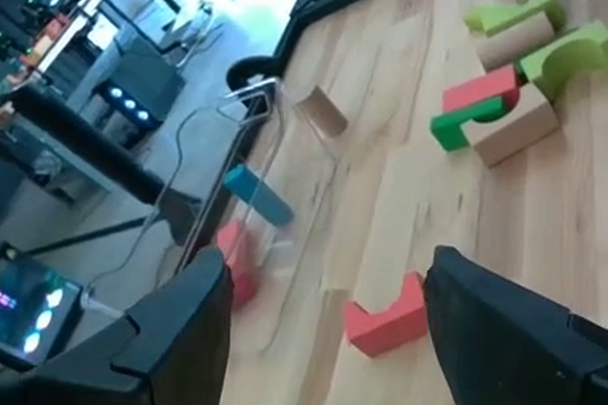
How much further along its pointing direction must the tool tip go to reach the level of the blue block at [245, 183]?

0.374 metres

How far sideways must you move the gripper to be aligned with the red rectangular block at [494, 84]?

0.159 metres to the right

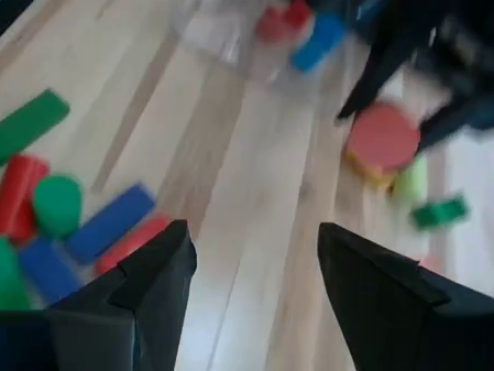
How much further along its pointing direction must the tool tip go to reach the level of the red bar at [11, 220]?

0.119 metres

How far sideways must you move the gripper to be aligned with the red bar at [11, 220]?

0.154 metres to the left

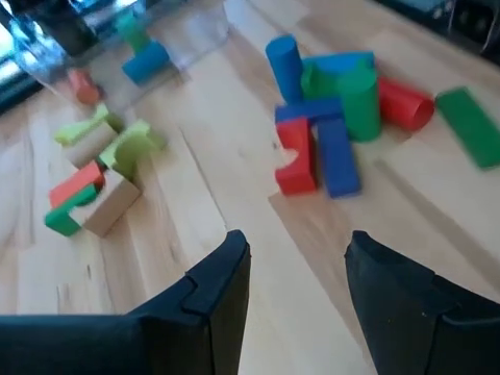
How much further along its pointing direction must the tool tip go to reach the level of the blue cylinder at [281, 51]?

0.233 metres

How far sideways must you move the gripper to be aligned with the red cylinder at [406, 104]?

0.103 metres to the right

